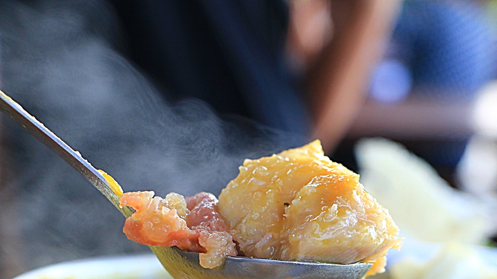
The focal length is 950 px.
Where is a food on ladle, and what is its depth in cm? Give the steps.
Position in the image: (271, 213)
Edges: (127, 219), (388, 213)
Apparent size = sqrt((388 - 127)^2 + (219 - 213)^2) = 261 px
Physical size: about 10.0 cm
Depth = focal length * physical size / apparent size = 950 * 10.0 / 261 = 36.4 cm
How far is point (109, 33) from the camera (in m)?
0.669
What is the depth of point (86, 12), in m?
0.640
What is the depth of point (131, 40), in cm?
69.7
